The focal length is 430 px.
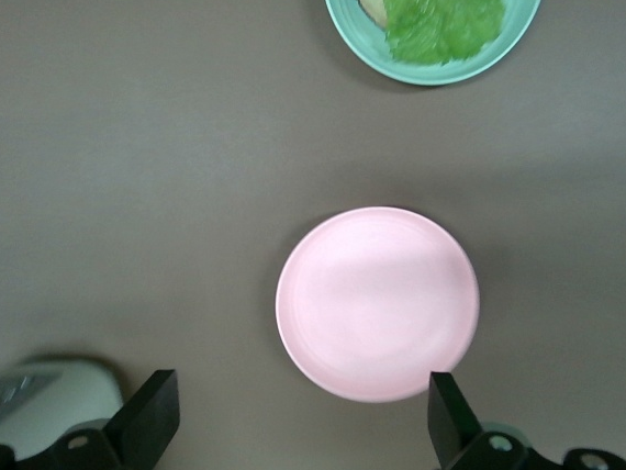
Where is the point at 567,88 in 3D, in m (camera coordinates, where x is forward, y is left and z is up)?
(0.404, -0.249, 0.143)

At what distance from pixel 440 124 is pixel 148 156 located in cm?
29.1

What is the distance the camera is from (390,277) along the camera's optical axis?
435 millimetres

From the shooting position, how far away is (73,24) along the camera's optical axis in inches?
16.24

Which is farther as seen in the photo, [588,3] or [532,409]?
[532,409]

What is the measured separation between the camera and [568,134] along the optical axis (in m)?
0.410

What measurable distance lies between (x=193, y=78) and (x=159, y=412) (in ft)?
1.161

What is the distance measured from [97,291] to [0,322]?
0.365ft

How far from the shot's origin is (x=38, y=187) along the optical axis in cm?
43.8

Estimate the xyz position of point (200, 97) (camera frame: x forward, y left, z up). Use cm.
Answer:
(41.8, 10.9, 13.4)

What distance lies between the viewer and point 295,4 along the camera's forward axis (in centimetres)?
40.2

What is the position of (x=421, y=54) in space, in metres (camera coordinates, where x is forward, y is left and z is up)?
(0.389, -0.100, 0.167)

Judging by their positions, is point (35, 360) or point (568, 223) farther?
point (35, 360)

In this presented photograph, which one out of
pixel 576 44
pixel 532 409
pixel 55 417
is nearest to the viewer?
pixel 55 417

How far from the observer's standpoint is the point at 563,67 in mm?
401

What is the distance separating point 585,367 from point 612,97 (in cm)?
28.3

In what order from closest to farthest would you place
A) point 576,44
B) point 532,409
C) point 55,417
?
1. point 55,417
2. point 576,44
3. point 532,409

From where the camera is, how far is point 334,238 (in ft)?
1.400

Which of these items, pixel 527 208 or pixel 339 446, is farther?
pixel 339 446

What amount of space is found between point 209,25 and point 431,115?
23.0 cm

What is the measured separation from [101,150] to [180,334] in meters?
0.204

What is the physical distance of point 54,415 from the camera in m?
0.371

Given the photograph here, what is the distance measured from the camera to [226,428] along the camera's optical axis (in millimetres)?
473
